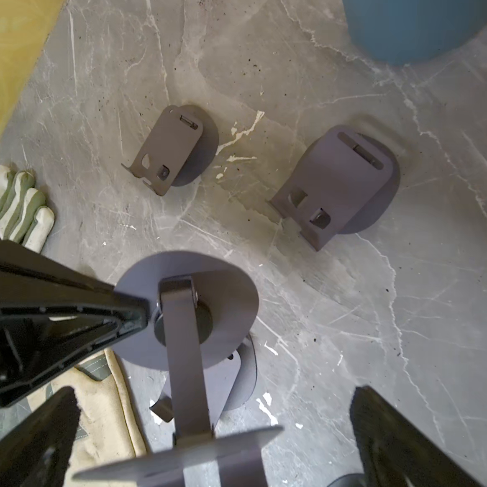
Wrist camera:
Q: How far ahead, along the approach direction, is the grey sheet-metal phone stand @ (336, 194) from the gripper fingers? Tell me briefly.
A: 0.157 m forward.
Q: How far must the arm move sideways so the gripper is aligned with the grey sheet-metal phone stand @ (336, 194)? Tell me briefly.
A: Around 0.100 m to the right.
